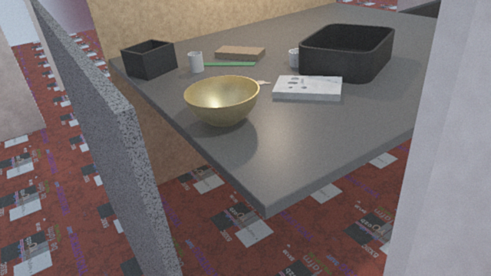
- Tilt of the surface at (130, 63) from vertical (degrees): 0
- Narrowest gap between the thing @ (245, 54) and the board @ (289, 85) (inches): 7.6
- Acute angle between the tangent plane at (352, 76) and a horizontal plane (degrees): 90
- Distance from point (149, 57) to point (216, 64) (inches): 8.6
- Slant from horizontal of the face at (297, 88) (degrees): 2
